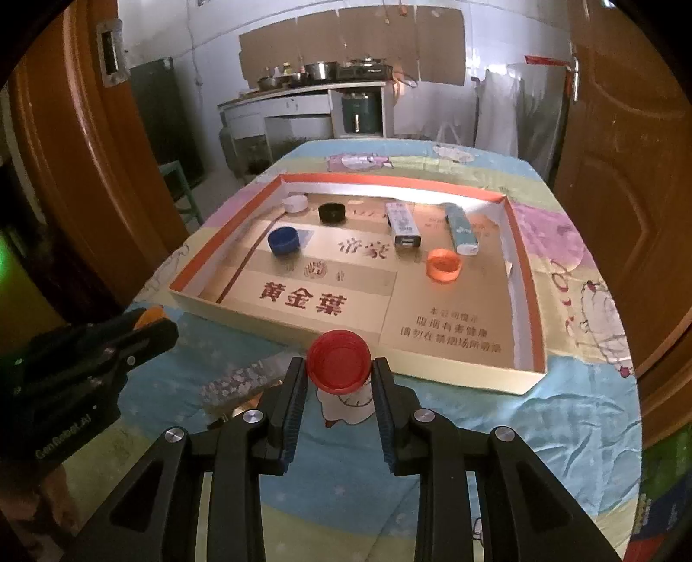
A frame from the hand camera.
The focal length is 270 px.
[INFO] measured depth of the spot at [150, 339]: 12 cm.
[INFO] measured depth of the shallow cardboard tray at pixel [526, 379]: 13 cm.
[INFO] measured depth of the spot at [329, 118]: 158 cm.
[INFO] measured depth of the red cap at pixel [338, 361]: 12 cm.
